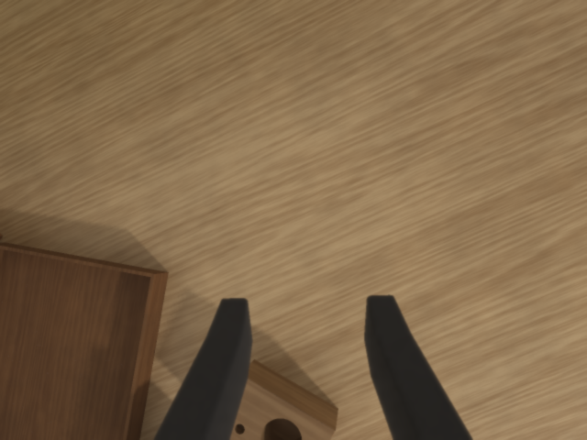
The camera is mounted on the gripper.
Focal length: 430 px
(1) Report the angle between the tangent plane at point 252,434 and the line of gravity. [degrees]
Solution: Approx. 90°.
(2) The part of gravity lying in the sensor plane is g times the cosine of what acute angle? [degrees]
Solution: Approx. 81°.
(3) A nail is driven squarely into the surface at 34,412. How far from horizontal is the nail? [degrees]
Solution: Approx. 90°.
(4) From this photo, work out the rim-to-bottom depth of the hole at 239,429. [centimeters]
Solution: Approx. 0.9cm.
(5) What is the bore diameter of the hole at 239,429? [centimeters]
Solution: Approx. 0.8cm.
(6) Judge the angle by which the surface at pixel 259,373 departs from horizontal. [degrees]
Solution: Approx. 90°.
